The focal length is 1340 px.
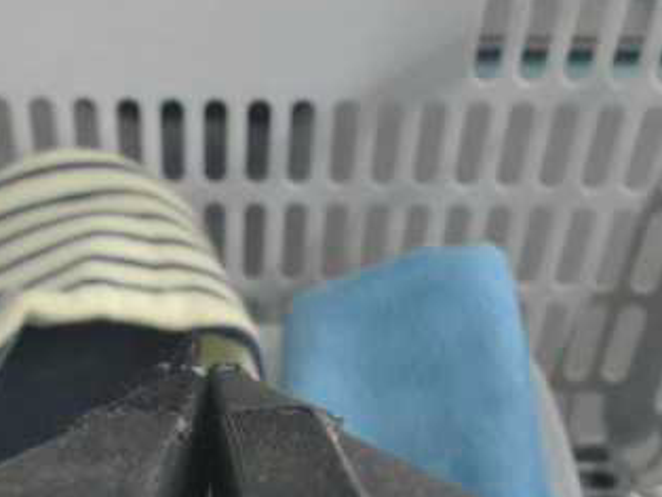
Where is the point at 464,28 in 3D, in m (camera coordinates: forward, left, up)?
(0.496, -0.048, 0.079)

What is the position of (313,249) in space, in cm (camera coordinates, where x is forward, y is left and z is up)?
(53.3, 0.7, 0.0)

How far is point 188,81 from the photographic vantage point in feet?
1.662

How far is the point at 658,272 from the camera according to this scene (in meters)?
0.539

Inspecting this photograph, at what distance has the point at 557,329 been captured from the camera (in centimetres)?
56.4

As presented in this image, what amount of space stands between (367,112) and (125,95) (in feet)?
0.301

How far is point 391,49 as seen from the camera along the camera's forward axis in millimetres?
500

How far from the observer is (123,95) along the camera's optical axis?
50.7 cm

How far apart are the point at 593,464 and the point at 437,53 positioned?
0.592ft

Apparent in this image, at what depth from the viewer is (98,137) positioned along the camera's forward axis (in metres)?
0.514

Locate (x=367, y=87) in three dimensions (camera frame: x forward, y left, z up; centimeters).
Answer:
(50.9, -1.4, 6.0)

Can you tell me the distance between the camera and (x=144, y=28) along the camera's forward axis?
0.496 m

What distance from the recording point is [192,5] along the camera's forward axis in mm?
490

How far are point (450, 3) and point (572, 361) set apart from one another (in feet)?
0.554

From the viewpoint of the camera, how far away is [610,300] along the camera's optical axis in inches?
21.72
